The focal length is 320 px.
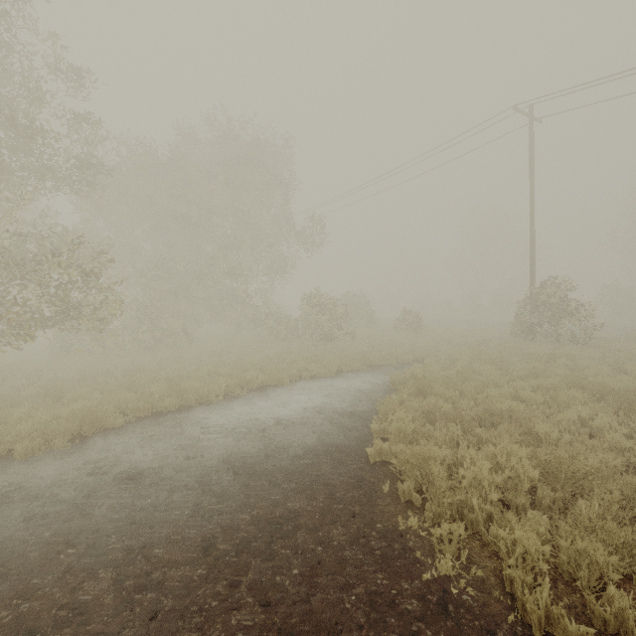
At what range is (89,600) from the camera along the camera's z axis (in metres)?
3.34

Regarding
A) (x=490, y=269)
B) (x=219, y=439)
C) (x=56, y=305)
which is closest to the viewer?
(x=219, y=439)

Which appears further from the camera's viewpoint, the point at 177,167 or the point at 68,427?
the point at 177,167

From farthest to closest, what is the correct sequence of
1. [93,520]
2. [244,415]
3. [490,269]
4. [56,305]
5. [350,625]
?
[490,269] → [56,305] → [244,415] → [93,520] → [350,625]

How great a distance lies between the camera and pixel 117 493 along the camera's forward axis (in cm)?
526

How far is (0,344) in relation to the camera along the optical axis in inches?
489

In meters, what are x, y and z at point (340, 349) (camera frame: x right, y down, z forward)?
(1.20, 1.68, 17.11)

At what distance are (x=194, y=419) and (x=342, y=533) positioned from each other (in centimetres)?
563

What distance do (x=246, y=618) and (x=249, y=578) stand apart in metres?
0.45

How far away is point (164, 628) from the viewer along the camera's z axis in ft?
9.93

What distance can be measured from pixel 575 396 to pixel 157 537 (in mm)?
9207

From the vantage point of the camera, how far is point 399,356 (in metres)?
14.8

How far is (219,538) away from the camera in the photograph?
13.7 feet

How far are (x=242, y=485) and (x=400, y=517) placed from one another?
2602mm

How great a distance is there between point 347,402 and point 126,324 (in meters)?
14.4

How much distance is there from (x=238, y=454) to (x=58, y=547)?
2.93 metres

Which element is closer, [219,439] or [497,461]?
[497,461]

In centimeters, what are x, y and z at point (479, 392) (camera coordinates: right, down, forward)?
(430, 197, 847)

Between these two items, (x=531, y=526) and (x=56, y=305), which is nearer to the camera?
(x=531, y=526)

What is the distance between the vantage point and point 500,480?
14.4 ft

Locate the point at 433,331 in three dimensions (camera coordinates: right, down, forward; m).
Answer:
(7.73, 0.90, 21.23)

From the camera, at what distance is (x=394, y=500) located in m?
4.79
